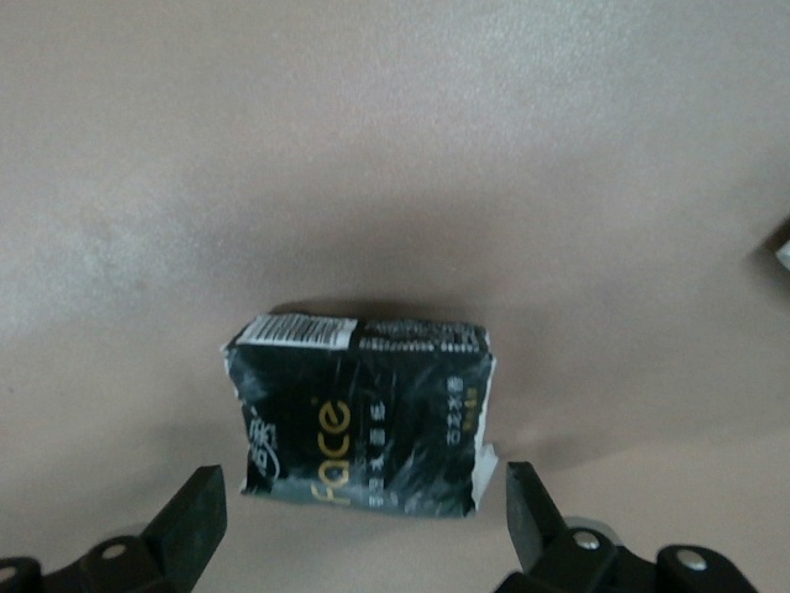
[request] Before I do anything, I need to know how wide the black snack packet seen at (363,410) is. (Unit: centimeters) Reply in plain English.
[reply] The estimated width of the black snack packet seen at (363,410) is 6.6 cm.
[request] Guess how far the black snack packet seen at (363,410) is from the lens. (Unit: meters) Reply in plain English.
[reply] The estimated depth of the black snack packet seen at (363,410) from the camera is 0.127 m.
